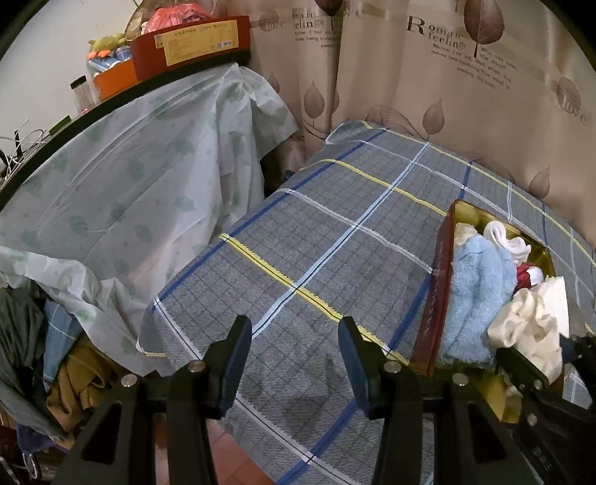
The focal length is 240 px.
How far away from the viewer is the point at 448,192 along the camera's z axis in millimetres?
322

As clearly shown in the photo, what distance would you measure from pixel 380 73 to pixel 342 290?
47.9cm

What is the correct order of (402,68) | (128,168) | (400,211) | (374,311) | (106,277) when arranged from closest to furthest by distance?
(374,311) → (400,211) → (402,68) → (128,168) → (106,277)

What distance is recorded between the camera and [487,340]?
116mm

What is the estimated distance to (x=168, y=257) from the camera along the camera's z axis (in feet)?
2.023

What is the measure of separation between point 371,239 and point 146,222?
58.4 cm

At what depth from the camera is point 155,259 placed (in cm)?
60.2

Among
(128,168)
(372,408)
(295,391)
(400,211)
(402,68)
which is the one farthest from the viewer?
(128,168)

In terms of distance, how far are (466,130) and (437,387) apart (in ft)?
1.739

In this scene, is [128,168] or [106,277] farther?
[106,277]

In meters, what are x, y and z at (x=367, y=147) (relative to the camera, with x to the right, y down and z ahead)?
(0.134, -0.185, 0.414)

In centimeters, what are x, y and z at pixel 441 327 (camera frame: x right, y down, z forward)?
(10.7, 6.1, 14.3)

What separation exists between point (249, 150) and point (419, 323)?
0.681m

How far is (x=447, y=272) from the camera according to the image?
0.579 ft

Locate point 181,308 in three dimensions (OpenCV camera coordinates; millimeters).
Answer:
(-117, 65, 208)

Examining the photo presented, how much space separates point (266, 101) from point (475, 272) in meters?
0.708

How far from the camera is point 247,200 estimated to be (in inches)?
30.93

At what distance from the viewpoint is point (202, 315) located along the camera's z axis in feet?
0.664

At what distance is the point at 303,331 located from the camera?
0.191 m

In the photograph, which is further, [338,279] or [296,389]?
[338,279]

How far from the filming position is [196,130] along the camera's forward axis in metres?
0.554

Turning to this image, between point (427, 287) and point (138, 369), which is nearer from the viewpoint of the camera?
point (427, 287)

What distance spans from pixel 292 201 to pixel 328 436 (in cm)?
26.6
